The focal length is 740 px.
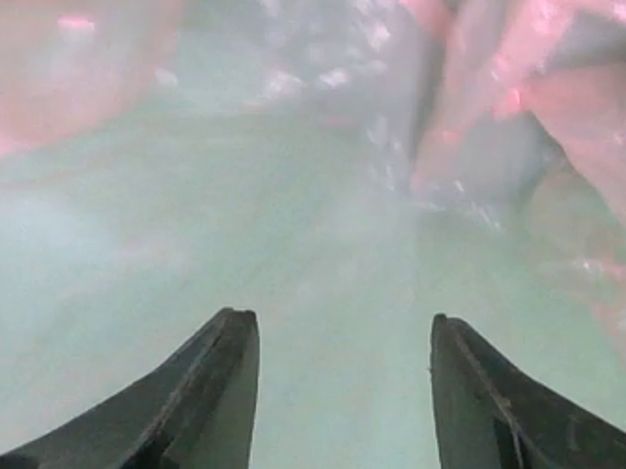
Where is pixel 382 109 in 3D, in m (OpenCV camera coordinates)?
(0.025, -0.045, 0.265)

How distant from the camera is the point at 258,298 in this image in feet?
1.089

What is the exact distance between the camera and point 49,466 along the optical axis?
0.240ft

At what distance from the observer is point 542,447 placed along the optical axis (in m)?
0.077

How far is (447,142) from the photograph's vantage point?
266 mm

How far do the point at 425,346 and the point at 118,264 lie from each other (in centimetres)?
14.4

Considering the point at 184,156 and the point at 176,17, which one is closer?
the point at 176,17

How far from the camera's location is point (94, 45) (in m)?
0.277

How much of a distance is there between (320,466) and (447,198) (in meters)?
0.184

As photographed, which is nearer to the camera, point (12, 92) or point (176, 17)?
point (176, 17)

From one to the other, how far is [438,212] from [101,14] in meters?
0.144

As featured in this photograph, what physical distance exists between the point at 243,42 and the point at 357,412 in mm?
191

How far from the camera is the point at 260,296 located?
0.331m

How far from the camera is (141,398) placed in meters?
0.098

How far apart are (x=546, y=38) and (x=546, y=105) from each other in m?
0.024

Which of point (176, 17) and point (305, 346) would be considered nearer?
point (176, 17)

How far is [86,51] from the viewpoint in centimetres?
27.9

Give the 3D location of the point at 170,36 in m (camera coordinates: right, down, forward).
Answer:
(-0.051, -0.071, 0.267)

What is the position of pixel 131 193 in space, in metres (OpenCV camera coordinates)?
(-0.076, -0.017, 0.314)

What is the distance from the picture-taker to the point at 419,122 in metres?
0.264

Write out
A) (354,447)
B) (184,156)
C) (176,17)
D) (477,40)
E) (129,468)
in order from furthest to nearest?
(354,447), (184,156), (176,17), (477,40), (129,468)

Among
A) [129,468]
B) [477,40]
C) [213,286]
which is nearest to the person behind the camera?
[129,468]
